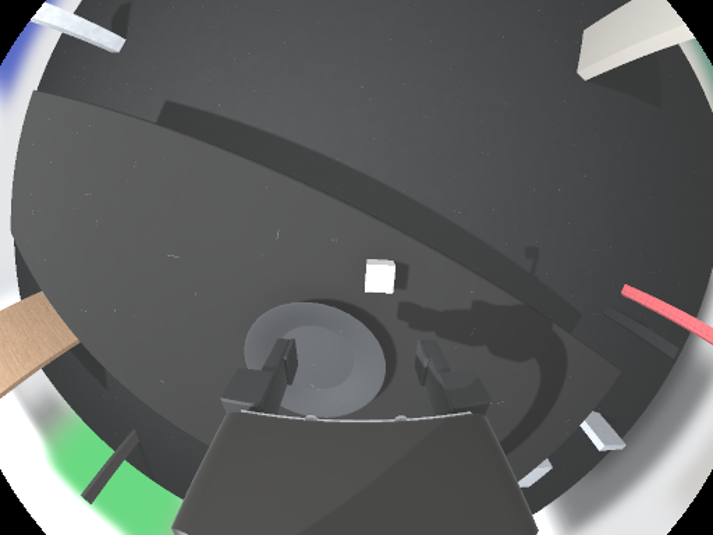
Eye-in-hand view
Length of the straight line joining the cube at 379,276 and the plate at 325,357? Give it in millimetres. Roughly is fine. Say it as you would aloud.

One hundred twenty-eight millimetres.

Determine the distance from the spot at pixel 291,95 to the spot at pixel 357,135. Give it in millimetres. Roughly is fine. Say it as you would aloud.

Three hundred forty millimetres.

Looking at this photo, what's the depth of the cube at 379,276? Give it in millimetres. Roughly is fine. Say it as you would aloud.

Two hundred forty-three millimetres.

What depth does the camera see the plate at 325,357 at? Give it in millimetres. Roughly is fine. Say it as you would aloud.

Two hundred ninety-four millimetres.

Which one is farther, camera-wise: the spot at pixel 152,201 or the spot at pixel 153,309?

The spot at pixel 153,309.

What's the depth of the spot at pixel 291,95 in this frame? Give it in millimetres. Roughly is fine. Say it as you would aloud.

Eight hundred seventy-three millimetres.

